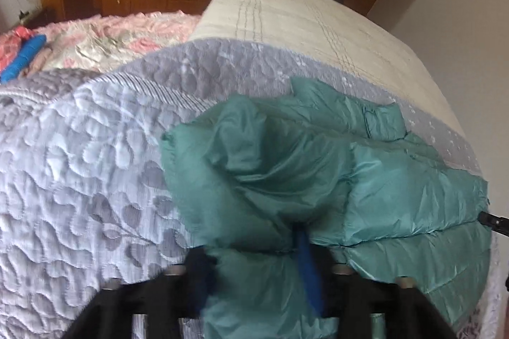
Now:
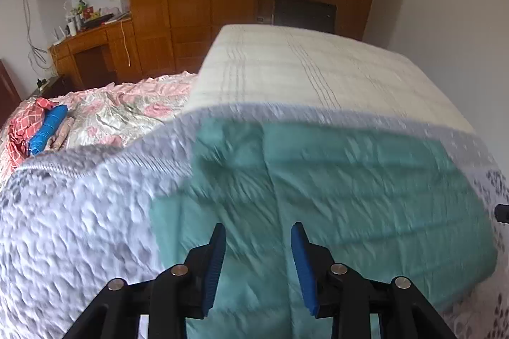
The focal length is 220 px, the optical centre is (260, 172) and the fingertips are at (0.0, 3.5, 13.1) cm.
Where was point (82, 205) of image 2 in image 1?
[50, 139]
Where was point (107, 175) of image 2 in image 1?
[90, 98]
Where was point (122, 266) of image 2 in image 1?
[100, 230]
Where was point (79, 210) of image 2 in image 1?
[44, 147]
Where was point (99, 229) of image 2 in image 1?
[70, 175]
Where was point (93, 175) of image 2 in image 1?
[70, 99]
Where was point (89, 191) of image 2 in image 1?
[62, 119]
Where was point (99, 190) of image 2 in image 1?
[76, 118]
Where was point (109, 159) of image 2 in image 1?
[94, 79]
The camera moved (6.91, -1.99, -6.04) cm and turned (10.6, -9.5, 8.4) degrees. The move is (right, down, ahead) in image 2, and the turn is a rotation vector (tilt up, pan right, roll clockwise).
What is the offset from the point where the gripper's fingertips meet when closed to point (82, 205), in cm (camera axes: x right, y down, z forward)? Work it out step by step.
In image 1: (50, 139)
Lens distortion: significant, but it mostly cancels in the depth
Without the rotation = (50, 139) rotated by (-10.6, 9.5, -8.4) degrees = (111, 206)
Parallax in x = 111 - 82 = 29 px
Pixels from centre = 111 - 260 = -149 px
Depth = (focal length * move right - pixels from centre * move ahead) / parallax = (220 * 6.91 - (-149) * (-6.04)) / 29 = (1520.2 - 899.96) / 29 = 620.24 / 29 = 21.4 cm
Right of the camera: about -23.0 cm
Down from the camera: about 4.2 cm
From the fingertips = (right, down, depth) - fingertips = (-23.0, 4.2, 21.4) - (0.0, 3.5, 13.1) = (-23.0, 0.7, 8.3) cm
Is that point where the fingertips would close? no
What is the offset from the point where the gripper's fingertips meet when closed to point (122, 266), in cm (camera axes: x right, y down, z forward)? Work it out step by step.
In image 1: (100, 230)
Lens distortion: too large to triangulate
Depth: about 22.2 cm
Right of the camera: about -17.5 cm
Down from the camera: about 12.0 cm
From the fingertips = (right, down, depth) - fingertips = (-17.5, 12.0, 22.2) - (0.0, 3.5, 13.1) = (-17.5, 8.5, 9.1) cm
Is that point where the fingertips would close? no
